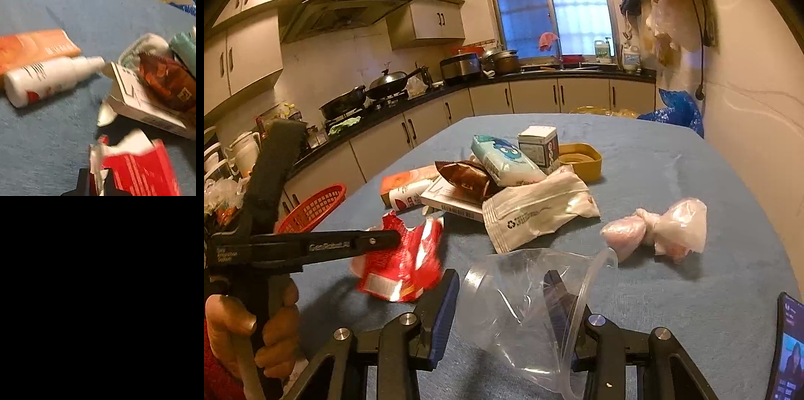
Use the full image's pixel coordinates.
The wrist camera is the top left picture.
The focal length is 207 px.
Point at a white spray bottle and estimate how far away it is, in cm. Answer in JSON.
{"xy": [50, 78], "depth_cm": 16.3}
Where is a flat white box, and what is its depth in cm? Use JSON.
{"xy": [141, 102], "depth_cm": 15.6}
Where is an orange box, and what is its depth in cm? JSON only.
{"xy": [20, 51], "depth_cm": 17.3}
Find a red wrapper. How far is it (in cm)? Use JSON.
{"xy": [145, 182], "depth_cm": 12.2}
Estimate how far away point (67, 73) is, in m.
0.17
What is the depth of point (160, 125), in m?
0.17
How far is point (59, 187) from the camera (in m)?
0.14
